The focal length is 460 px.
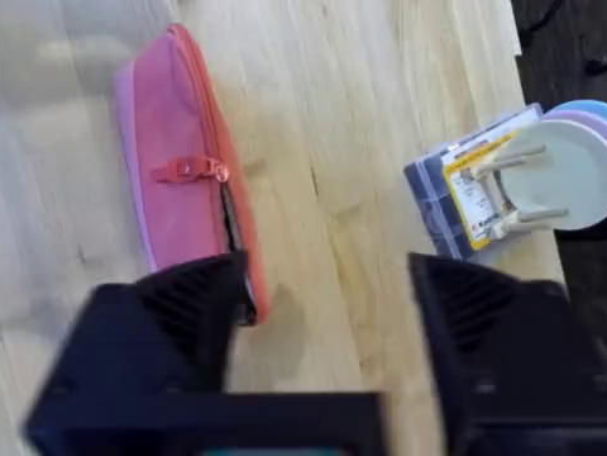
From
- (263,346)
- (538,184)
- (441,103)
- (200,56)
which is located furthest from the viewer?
(441,103)

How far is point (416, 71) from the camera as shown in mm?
511

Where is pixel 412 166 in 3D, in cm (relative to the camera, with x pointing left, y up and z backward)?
(-11.5, 6.4, -48.0)

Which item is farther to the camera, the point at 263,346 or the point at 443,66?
the point at 443,66

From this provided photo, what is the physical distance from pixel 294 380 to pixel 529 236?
1.130 feet

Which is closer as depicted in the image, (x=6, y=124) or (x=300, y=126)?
(x=6, y=124)

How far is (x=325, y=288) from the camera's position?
0.45 metres

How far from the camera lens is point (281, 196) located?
0.44 meters

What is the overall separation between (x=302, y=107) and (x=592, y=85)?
6.828ft

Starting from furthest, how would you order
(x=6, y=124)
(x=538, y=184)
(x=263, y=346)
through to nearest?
(x=538, y=184) → (x=263, y=346) → (x=6, y=124)

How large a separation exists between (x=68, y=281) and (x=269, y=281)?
0.16 metres

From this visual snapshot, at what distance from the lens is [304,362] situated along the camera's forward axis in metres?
0.44

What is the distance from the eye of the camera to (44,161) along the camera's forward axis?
364 millimetres

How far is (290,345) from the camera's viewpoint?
43.3 centimetres

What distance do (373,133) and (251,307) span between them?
237 millimetres

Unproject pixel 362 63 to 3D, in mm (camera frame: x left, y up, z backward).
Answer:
(-62, 173, -482)

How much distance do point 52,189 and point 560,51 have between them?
2143mm

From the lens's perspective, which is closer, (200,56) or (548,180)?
(200,56)

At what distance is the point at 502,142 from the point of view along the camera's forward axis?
1.659 feet

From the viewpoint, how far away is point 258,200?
42.9cm

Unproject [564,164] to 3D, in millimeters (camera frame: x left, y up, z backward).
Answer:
(-250, 61, -432)

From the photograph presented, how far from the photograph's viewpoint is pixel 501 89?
0.56 m

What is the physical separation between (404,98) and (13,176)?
0.37m
